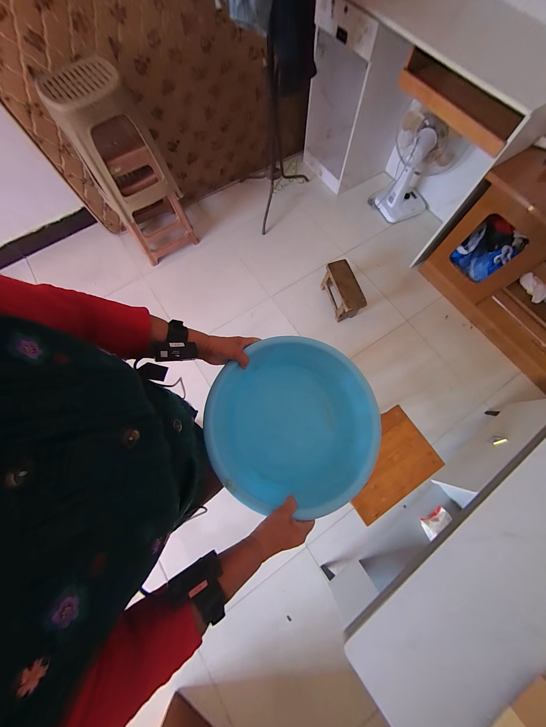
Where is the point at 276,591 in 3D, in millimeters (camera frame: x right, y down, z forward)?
(17, 970, 1007)

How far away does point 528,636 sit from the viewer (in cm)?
60.6

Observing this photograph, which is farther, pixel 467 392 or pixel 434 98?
pixel 467 392

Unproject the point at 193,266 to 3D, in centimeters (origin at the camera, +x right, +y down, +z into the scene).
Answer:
(-53.8, -65.6, 160.7)

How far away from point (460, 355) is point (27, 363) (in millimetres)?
1724

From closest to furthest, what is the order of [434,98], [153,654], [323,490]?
1. [153,654]
2. [323,490]
3. [434,98]

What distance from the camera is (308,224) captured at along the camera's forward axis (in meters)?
1.628

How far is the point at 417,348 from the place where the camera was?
4.260ft

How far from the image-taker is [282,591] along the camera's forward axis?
3.302 feet

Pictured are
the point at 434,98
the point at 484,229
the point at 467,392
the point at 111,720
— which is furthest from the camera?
the point at 467,392

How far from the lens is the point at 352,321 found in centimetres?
139.2

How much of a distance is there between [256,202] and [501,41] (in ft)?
3.927

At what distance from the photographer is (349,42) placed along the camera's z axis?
3.676ft

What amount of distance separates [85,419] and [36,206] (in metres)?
1.824

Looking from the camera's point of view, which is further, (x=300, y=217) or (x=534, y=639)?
(x=300, y=217)

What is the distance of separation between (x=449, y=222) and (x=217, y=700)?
7.958 ft

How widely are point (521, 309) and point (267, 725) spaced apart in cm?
211.8

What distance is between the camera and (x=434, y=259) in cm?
137.2

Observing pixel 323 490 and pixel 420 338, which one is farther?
pixel 420 338

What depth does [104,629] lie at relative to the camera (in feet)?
0.619

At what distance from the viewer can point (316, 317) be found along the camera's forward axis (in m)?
1.376

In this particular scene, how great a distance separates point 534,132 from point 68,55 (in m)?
1.844

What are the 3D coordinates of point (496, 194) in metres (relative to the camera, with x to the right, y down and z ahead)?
(0.957, -0.723, 1.012)
